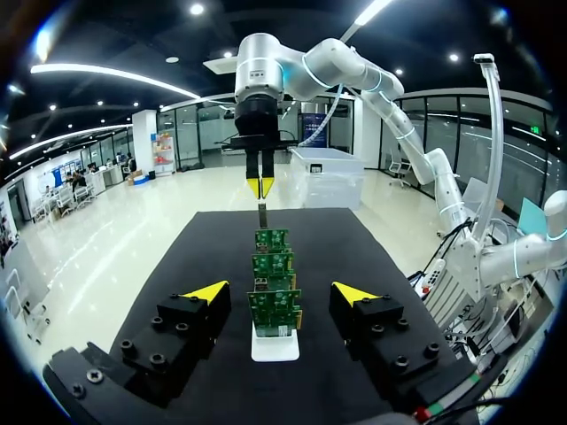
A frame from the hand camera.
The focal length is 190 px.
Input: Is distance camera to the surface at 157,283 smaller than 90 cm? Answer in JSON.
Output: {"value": true}
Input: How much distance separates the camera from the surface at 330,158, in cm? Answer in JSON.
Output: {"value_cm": 229.2}
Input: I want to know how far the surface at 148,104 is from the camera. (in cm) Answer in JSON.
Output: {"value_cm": 386.0}
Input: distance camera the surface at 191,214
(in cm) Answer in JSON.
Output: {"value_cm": 255.3}
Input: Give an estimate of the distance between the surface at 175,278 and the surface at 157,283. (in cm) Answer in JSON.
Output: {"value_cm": 5.7}
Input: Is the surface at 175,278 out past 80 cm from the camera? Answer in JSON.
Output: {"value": false}
